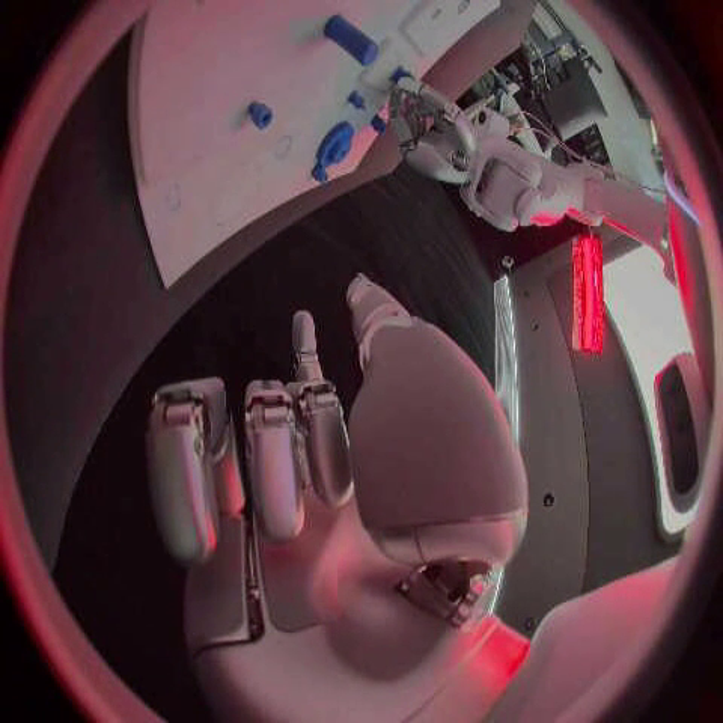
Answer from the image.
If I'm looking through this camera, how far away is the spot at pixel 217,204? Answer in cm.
14 cm.
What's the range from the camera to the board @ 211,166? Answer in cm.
10 cm.
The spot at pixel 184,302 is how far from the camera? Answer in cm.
20 cm.
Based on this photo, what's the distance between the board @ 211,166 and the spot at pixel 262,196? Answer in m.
0.10 m.
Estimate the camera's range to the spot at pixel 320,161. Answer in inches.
9 in.
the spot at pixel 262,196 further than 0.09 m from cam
Yes.
